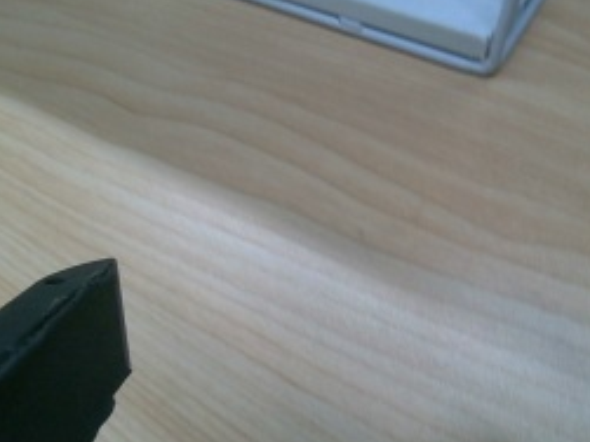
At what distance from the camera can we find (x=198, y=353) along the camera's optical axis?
134 millimetres

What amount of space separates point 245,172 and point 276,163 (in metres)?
0.010

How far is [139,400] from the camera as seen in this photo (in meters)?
0.128

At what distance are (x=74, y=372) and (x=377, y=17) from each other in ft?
0.555

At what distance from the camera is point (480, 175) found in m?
0.161

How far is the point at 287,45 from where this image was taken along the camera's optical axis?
0.206 meters

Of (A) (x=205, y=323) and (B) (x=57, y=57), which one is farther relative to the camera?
(B) (x=57, y=57)

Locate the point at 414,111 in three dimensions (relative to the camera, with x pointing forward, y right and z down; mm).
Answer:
(180, 43, -39)

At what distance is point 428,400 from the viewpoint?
0.400 feet

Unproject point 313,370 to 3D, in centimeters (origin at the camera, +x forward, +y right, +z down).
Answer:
(12.9, 0.5, 3.8)

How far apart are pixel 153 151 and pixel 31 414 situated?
0.408 feet

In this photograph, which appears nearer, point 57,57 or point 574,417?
point 574,417

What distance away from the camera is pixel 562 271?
0.457ft

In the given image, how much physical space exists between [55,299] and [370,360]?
81mm

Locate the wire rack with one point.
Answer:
(419, 1)

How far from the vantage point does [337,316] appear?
137 mm

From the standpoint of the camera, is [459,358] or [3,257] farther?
[3,257]

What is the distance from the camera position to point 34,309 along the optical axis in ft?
0.230
